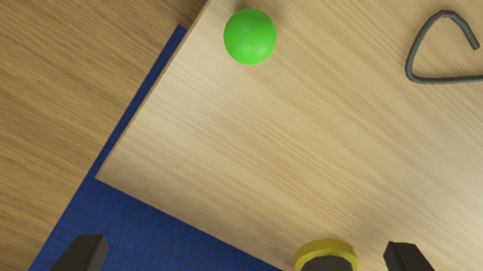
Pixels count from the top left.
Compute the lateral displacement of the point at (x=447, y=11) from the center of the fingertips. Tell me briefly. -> Maybe 157mm to the right.
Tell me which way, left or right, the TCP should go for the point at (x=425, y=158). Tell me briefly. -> From what I can see, right.
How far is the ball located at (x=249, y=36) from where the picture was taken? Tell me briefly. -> Roughly 252mm from the viewpoint.
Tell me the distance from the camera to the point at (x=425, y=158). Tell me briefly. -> Roughly 368mm from the viewpoint.
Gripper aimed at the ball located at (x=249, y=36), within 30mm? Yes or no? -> yes
